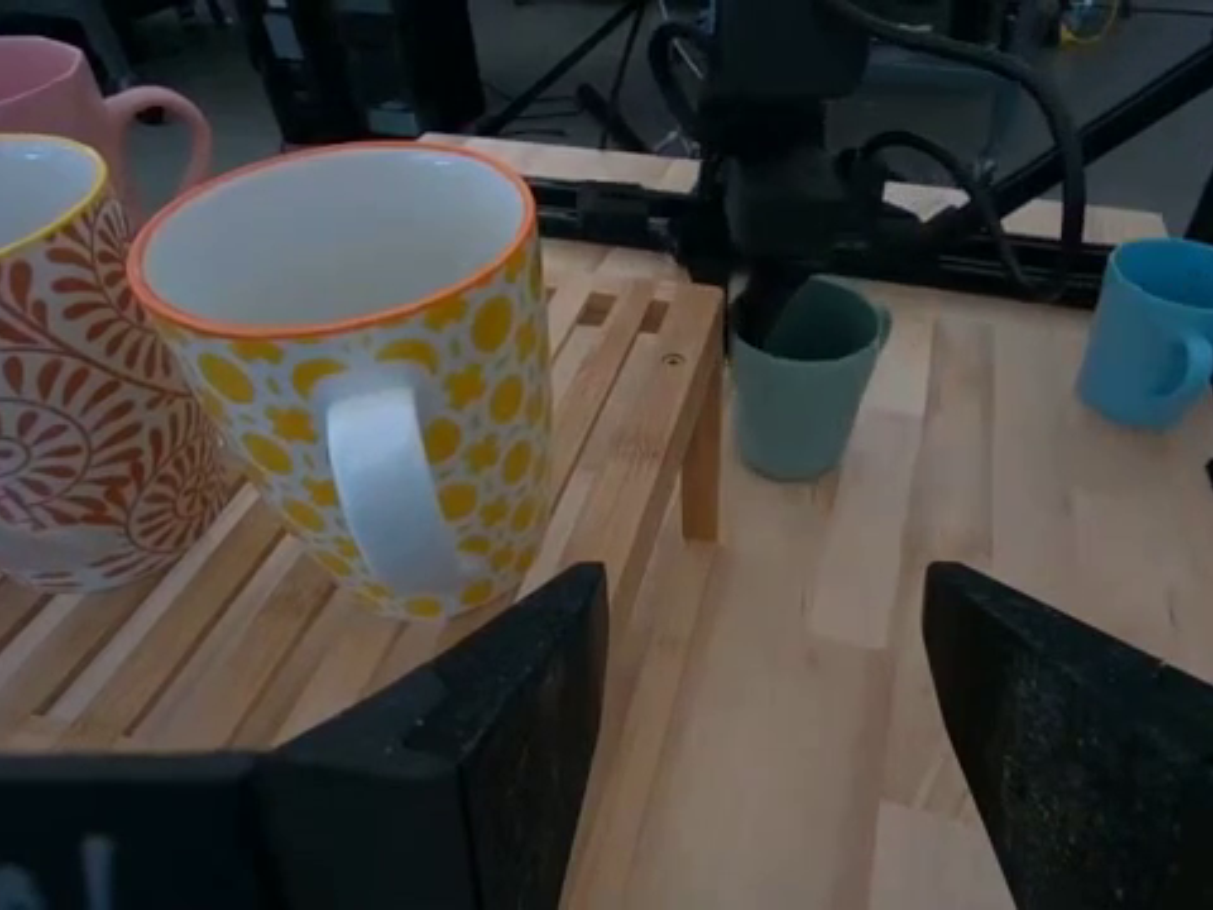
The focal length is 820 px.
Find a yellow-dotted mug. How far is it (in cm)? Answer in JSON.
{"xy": [370, 357], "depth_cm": 15.7}
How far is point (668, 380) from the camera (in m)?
0.31
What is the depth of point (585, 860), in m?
0.34
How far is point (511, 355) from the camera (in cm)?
18.0
